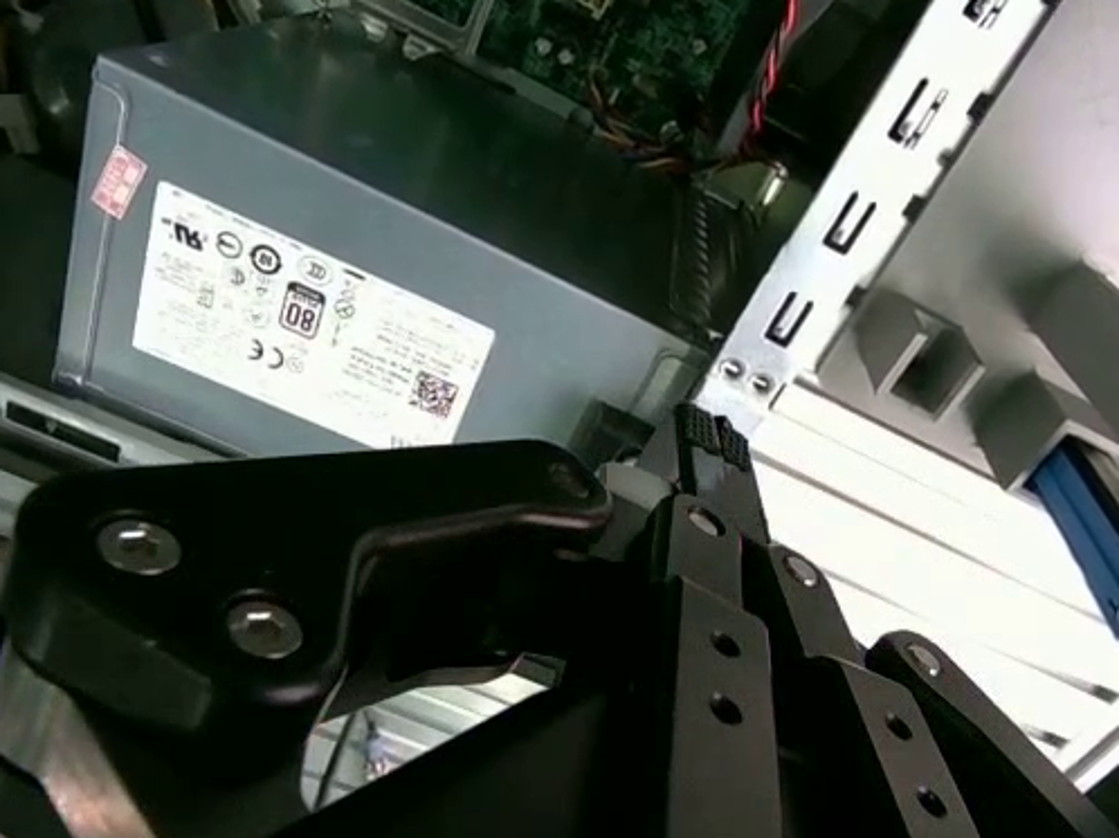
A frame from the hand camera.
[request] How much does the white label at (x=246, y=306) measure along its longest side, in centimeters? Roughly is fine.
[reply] 8 cm
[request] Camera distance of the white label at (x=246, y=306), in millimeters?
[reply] 203 mm
